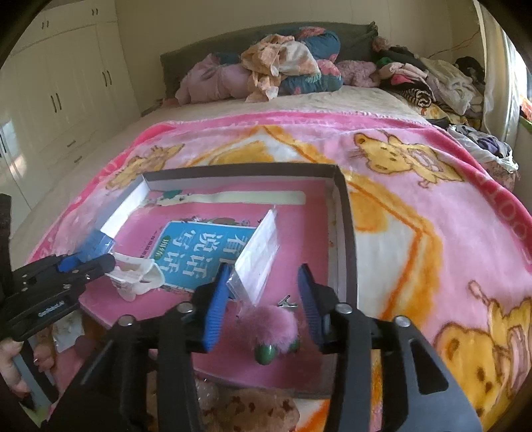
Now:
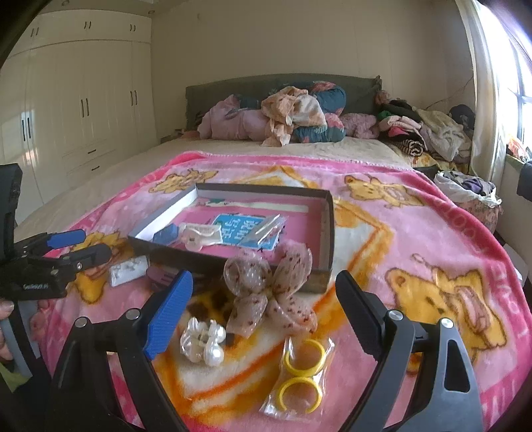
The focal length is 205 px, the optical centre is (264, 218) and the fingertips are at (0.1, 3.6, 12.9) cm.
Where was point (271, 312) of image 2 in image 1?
out of view
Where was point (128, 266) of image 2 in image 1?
[64, 327]
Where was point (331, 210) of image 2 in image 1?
[344, 199]
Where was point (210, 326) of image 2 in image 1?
out of view
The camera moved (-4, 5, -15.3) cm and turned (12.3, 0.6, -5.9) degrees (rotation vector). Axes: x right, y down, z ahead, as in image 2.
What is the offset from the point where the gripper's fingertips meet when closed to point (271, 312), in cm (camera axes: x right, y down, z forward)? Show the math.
Match in image 1: out of view, so can't triangulate
Depth ~ 18.2 cm
Right of the camera ~ 0.7 cm
Down from the camera ~ 9.1 cm
From the fingertips = (right, down, depth) - fingertips = (0.7, 9.1, 18.2) - (0.1, 3.6, 12.9) = (0.6, 5.5, 5.3) cm
Between the fingers? no
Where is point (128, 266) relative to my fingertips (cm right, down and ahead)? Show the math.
Match in image 1: (64, 327)
Lens distortion: too large to triangulate
Depth ~ 24.2 cm
Right of the camera ~ -19.6 cm
Down from the camera ~ 7.0 cm
From the fingertips = (right, down, depth) - fingertips = (-19.6, 7.0, 24.2) - (0.1, 3.6, 12.9) = (-19.7, 3.4, 11.3) cm
Between the fingers? no
